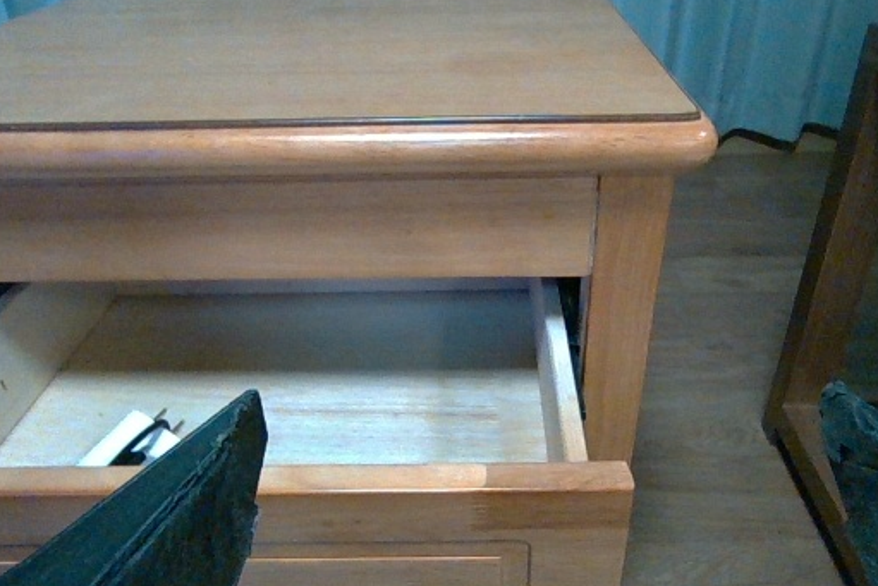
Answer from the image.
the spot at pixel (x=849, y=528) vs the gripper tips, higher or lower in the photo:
lower
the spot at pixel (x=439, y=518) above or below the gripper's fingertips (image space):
below
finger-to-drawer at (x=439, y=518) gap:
177 mm
